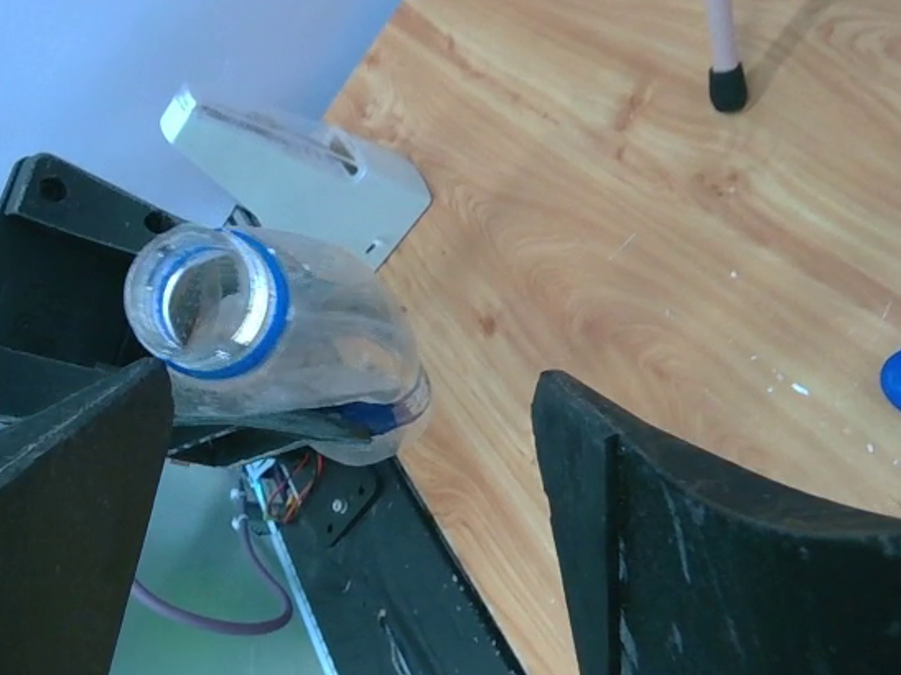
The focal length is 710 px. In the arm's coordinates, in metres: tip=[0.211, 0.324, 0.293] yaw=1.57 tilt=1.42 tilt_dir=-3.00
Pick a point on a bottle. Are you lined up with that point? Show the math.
Bottle: at (266, 315)
Where the gripper would land if it went straight down: (350, 376)
Error right in the picture ≈ 0.003 m
Error up in the picture ≈ 0.004 m
Picture right, in the arm's axes = (cos(yaw), sin(yaw)) = (cos(1.57), sin(1.57)) = (0.001, 1.000)
Picture up, in the arm's axes = (-sin(yaw), cos(yaw)) = (-1.000, 0.001)
Move = error right * picture right + error up * picture up = 0.003 * (0.001, 1.000) + 0.004 * (-1.000, 0.001) = (-0.004, 0.003) m
New position = tip + move = (0.211, 0.324) + (-0.004, 0.003) = (0.207, 0.327) m
Distance to move = sqrt((-0.004)^2 + 0.003^2) = 0.005 m
Lined up (within 0.02 m)? 0.005 < 0.02, so yes
